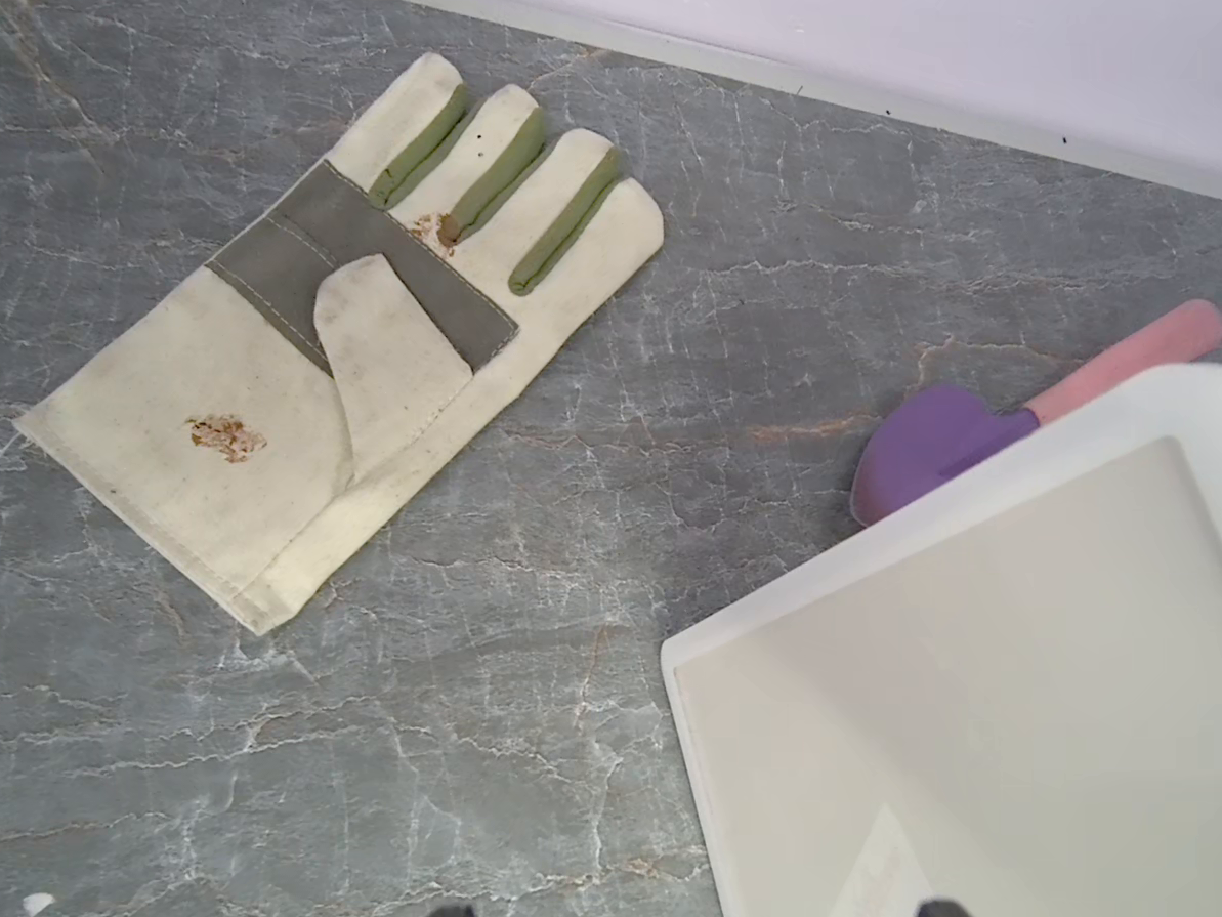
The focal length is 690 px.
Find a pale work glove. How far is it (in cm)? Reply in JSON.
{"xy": [266, 417], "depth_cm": 28.9}
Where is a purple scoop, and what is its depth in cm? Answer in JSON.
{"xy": [942, 433], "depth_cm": 33.0}
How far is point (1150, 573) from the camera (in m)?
0.116
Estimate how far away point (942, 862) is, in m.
0.169
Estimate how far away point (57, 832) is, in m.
0.246
